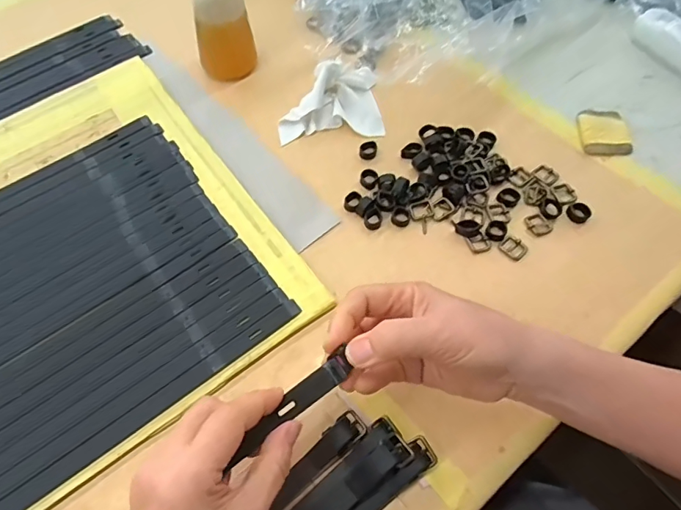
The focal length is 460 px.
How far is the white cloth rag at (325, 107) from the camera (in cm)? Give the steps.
Endpoints: (278, 123), (383, 123)
Actual span ≈ 11.3 cm
Span in pixels = 383 − 278 = 105 px
Distance = focal length × actual span / span in pixels = 460 × 11.3 / 105 = 49.5 cm
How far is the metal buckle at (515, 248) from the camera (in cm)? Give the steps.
Endpoints: (504, 238), (522, 258)
Actual span ≈ 2.4 cm
Span in pixels = √((522 − 504)² + (258 − 238)²) = 27 px
Distance = focal length × actual span / span in pixels = 460 × 2.4 / 27 = 40.9 cm
